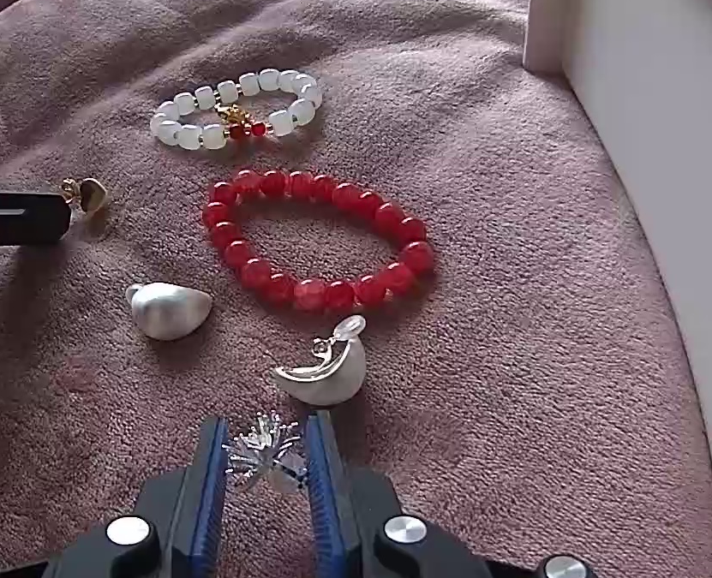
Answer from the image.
At what distance from the camera does the spiky silver earring located at column 265, row 456 appear? In inches, please.
Answer: It's roughly 4.8 in from the lens.
Is the spot at column 678, row 163 further back in the scene than the spot at column 150, row 485? (Y/N)
Answer: Y
What's the z-distance of the spot at column 517, row 461 from the camera? In inches, please.
Answer: Somewhere near 5.0 in.
What's the distance from my viewpoint to the spot at column 631, row 509? In inches, please.
Answer: 4.5 in, roughly.
